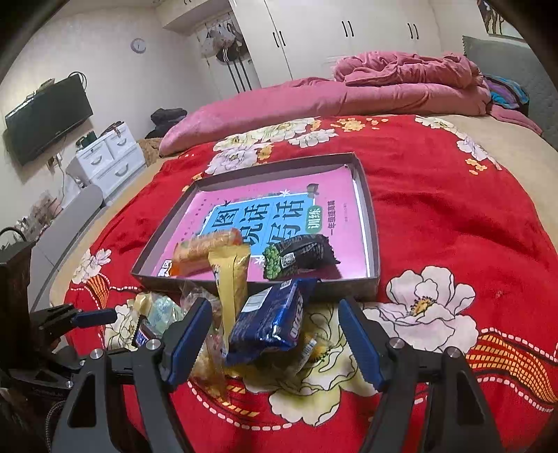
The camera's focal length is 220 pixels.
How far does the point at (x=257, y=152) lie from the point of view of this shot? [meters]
0.424 m
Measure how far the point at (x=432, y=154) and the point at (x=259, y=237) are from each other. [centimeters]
32.2 cm
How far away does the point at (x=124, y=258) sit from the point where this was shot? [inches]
13.5 in
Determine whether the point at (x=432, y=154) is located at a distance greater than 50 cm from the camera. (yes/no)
no
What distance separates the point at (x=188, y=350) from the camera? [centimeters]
8.0 cm
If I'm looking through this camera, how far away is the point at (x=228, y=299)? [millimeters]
159 mm
